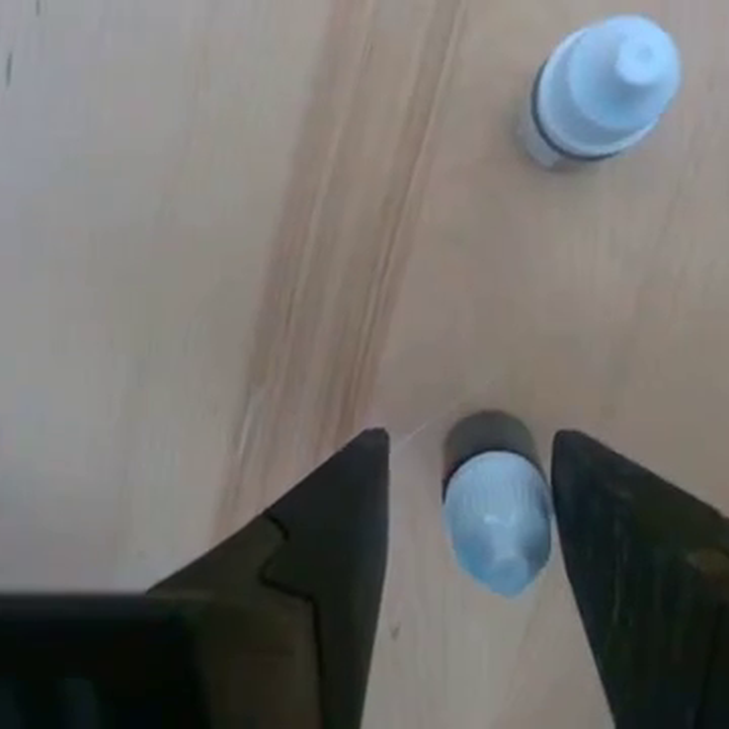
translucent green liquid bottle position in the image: translucent green liquid bottle not found
